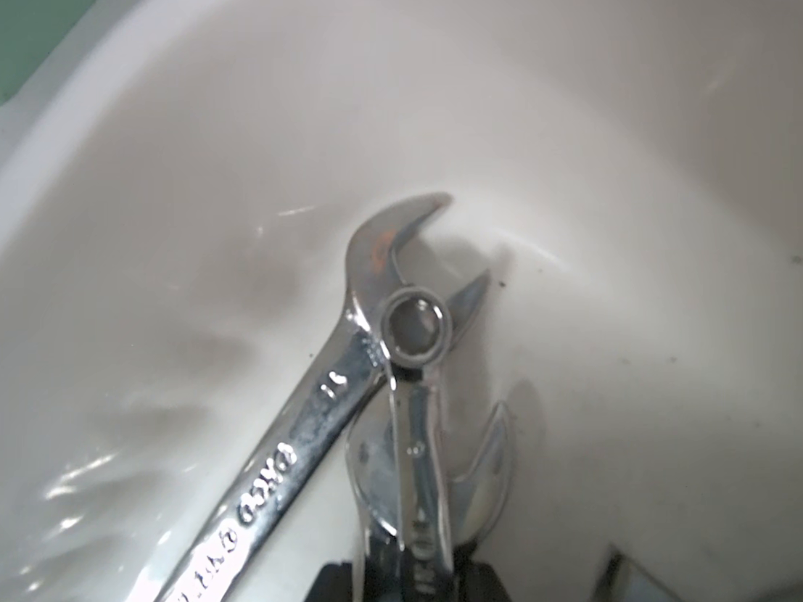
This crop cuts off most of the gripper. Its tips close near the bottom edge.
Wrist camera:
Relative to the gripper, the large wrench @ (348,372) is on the left.
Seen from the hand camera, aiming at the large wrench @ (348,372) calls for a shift up.
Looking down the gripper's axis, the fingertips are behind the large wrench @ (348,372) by 2.2cm.
